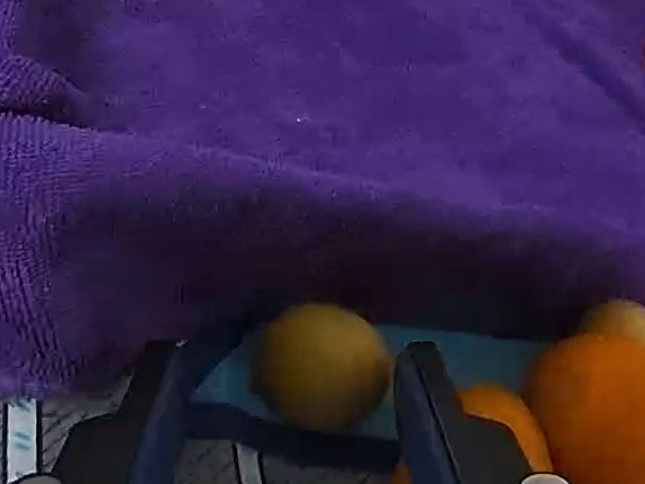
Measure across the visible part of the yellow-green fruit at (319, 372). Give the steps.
Real size ≈ 2.4 cm
Edges: (312, 430), (328, 304)
Size in the image = √((328 − 312)² + (430 − 304)²) = 127 px
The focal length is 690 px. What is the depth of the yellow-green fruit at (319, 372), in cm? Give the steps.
Depth = focal length × real size ÷ size in the image = 690 × 2.4 ÷ 127 = 13.0 cm
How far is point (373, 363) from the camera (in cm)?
12.5
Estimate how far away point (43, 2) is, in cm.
14.2
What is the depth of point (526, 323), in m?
0.156
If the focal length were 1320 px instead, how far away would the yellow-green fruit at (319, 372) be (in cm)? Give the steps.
Depth = focal length × real size ÷ size in the image = 1320 × 2.4 ÷ 127 = 24.9 cm
